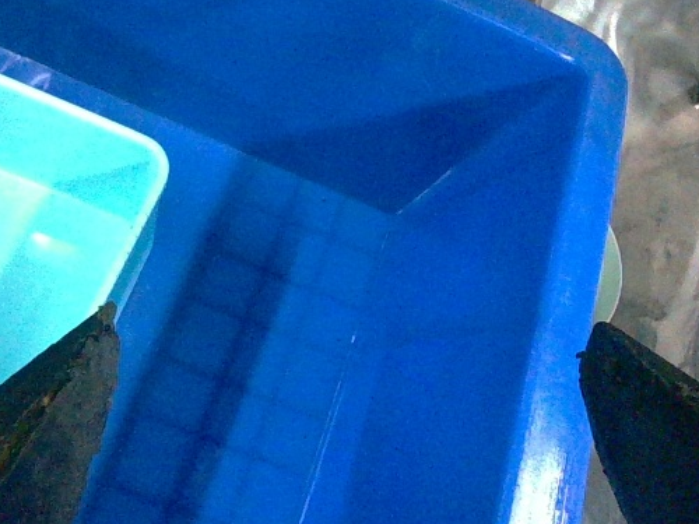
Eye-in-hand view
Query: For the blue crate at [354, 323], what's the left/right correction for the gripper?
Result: right: 1.8 cm
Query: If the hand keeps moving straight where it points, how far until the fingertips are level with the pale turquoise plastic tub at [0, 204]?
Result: 16.1 cm
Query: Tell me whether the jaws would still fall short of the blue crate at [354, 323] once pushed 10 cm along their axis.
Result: yes
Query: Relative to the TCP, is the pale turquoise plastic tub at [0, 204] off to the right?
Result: no
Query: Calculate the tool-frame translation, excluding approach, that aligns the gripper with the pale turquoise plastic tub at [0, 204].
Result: left: 16.0 cm, then down: 6.8 cm
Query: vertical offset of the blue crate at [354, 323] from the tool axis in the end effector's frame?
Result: down: 13.8 cm
